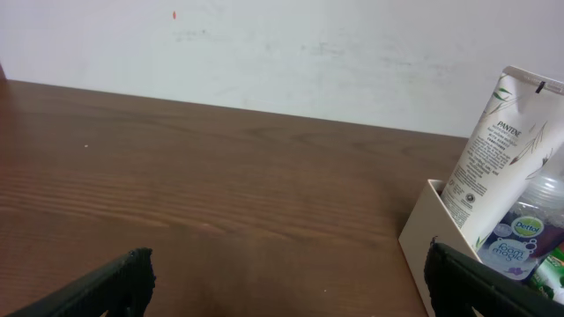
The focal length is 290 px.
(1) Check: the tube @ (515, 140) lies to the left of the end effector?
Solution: no
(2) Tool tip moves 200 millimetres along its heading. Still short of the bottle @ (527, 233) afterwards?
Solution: no
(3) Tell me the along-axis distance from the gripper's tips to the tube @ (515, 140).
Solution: approximately 13.2 centimetres
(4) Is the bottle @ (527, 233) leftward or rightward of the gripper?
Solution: right
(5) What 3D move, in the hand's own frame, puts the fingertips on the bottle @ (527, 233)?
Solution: right 22.7 centimetres / down 10.6 centimetres / forward 13.6 centimetres
